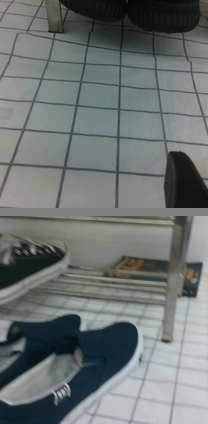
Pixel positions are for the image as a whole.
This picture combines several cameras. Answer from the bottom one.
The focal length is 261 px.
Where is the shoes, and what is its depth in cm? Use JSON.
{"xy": [105, 346], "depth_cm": 39.4}
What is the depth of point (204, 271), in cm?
86.1
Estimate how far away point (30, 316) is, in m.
0.579
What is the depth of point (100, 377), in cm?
35.8
